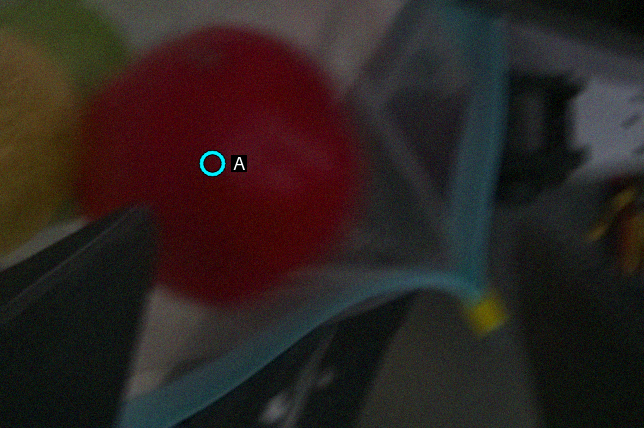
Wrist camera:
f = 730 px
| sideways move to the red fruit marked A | left by 3.1 centimetres |
